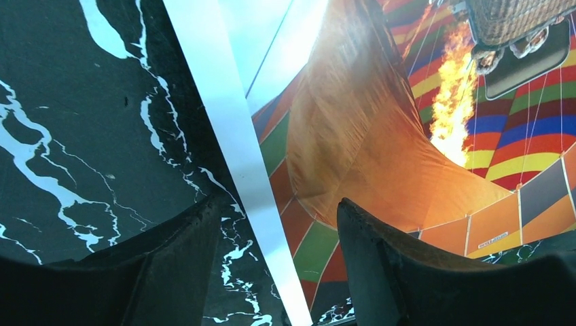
Query: How do point x=306, y=182 and point x=38, y=75 compare, which is closer to the camera?
Result: Point x=38, y=75
Query: How do point x=432, y=158 and point x=60, y=18 compare, which is closer to the camera?
Result: Point x=60, y=18
Query: How do point x=417, y=188 and point x=536, y=63 compare, which is closer to the camera?
Result: Point x=536, y=63
Query: Judge whether point x=210, y=133 lies more than 60 millimetres away from the camera. Write 1 for yes and 0 for no.
Result: 1
Query: Compute the norm of the vector from point x=536, y=63 to point x=306, y=182. (Unit: millimeters)
Result: 126 millimetres
